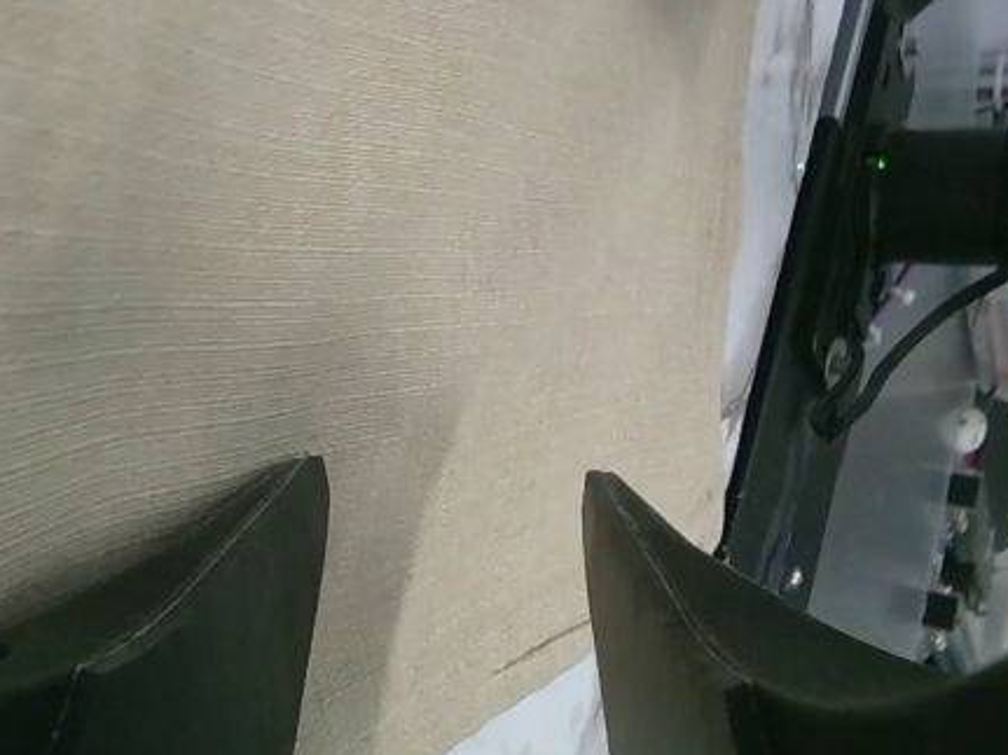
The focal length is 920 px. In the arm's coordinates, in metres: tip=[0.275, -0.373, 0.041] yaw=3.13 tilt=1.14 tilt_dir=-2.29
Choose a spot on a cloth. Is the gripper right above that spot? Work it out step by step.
Cloth: pixel (237, 136)
Going straight down, the gripper lands at: (343, 473)
Error right in the image: about -0.025 m
Error up in the image: about 0.056 m
Image right, in the arm's axes = (cos(yaw), sin(yaw)) = (cos(3.13), sin(3.13)) = (-1.000, 0.012)
Image up, in the arm's axes = (-sin(yaw), cos(yaw)) = (-0.012, -1.000)
Move = error right * image right + error up * image up = -0.025 * (-1.000, 0.012) + 0.056 * (-0.012, -1.000) = (0.024, -0.056) m
New position = tip + move = (0.275, -0.373) + (0.024, -0.056) = (0.299, -0.429) m
Length of the move = sqrt(0.024^2 + (-0.056)^2) = 0.061 m
Lined up (within 0.02 m)? 0.061 >= 0.02, so no
